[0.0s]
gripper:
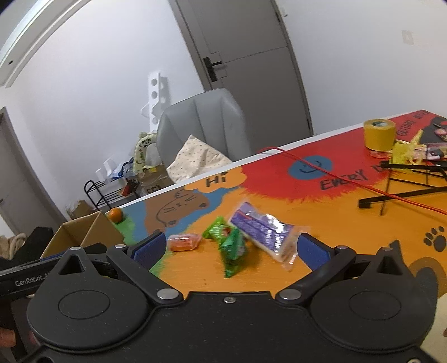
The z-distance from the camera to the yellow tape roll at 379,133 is thirty-five centimetres.
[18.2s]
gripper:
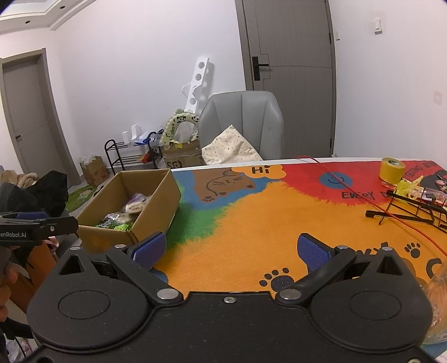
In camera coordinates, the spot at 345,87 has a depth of one hundred forty-seven centimetres.
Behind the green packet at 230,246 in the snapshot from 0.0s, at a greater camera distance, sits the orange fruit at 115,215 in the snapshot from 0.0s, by twenty-four centimetres.
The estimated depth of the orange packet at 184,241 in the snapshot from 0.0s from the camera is thirty-three centimetres.
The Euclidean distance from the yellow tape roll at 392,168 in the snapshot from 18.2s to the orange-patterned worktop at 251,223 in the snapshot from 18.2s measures forty-two centimetres.
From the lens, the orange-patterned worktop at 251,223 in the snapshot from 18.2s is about forty-three centimetres away.
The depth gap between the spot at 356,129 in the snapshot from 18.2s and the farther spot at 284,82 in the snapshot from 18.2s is thirty-three centimetres.
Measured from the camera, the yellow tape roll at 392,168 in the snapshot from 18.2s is forty-five centimetres away.
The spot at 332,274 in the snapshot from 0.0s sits seven centimetres from the camera.
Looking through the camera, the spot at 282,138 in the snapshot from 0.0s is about one hundred ninety-nine centimetres away.
